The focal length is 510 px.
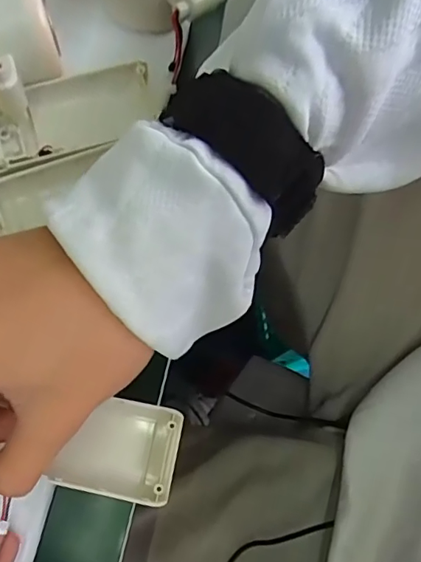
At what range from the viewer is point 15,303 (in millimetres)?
165

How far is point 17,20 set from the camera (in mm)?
254

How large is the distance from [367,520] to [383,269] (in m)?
0.150

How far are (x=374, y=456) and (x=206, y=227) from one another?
0.214m

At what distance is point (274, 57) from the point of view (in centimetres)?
17.2

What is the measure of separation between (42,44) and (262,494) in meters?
0.327

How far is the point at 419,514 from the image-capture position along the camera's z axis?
28.0 centimetres

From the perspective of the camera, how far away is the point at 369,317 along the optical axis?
0.314m

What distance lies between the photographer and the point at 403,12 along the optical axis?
0.561ft

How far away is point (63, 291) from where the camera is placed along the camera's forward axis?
6.57 inches

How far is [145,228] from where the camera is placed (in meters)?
0.169

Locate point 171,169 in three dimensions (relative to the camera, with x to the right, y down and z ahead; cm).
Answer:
(-1.4, -3.5, 17.2)

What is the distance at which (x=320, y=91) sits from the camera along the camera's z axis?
173mm

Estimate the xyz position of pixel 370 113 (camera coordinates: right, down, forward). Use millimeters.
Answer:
(51, -53, 183)

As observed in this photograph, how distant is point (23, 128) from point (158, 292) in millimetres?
151

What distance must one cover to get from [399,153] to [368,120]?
1.58 inches

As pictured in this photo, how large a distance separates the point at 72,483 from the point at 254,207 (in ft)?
0.470

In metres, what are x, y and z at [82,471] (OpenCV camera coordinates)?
(-0.060, 0.090, 0.225)
